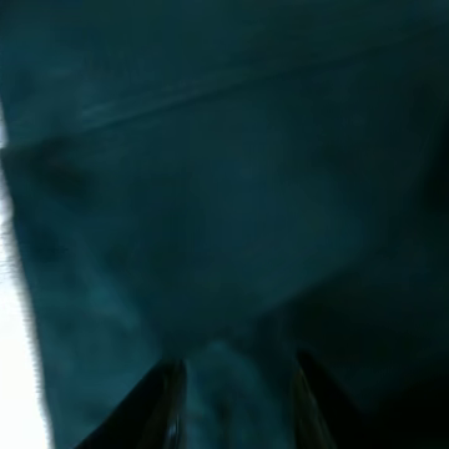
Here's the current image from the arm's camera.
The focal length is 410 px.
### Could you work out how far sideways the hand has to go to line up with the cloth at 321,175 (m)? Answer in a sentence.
The horizontal offset in the image from the tool tip to the cloth at 321,175 is 0.027 m right.

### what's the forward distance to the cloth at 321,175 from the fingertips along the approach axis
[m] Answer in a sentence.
Depth-wise, along the approach, the cloth at 321,175 lies in front of the fingers by 0.058 m.

